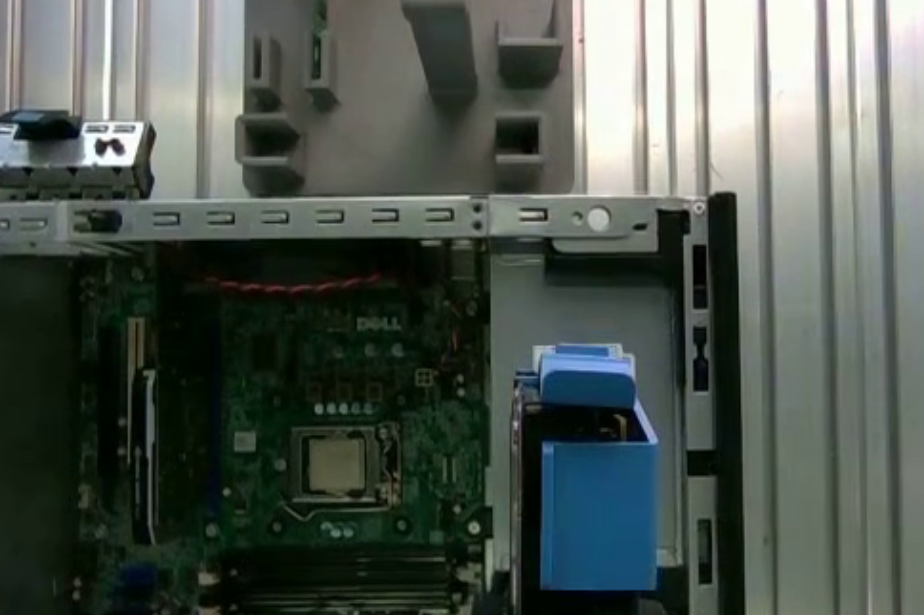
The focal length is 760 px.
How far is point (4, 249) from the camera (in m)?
0.37
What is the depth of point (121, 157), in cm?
34.1
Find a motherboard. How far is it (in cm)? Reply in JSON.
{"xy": [285, 402], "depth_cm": 45.3}
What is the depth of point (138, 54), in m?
0.48
